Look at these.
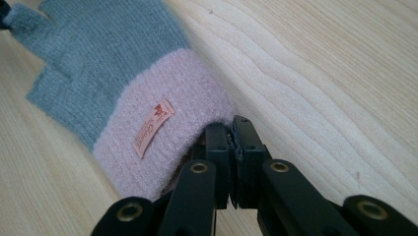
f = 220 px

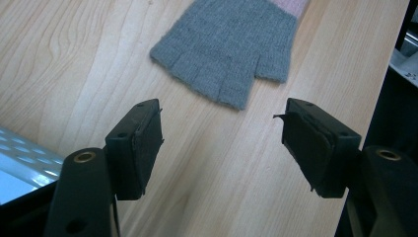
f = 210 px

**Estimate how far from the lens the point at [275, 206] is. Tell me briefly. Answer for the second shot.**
Roughly 17.5 cm.

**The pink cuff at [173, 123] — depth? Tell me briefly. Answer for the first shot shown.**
About 10.4 cm from the camera.

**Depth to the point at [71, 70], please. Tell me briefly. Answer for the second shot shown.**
Roughly 17.6 cm.

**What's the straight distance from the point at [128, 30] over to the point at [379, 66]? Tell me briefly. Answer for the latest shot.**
roughly 24.5 cm

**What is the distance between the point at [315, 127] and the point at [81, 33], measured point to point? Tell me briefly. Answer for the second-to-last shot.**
About 19.0 cm, straight-line.

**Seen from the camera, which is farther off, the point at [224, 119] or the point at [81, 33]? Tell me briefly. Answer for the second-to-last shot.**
The point at [81, 33] is the farther one.

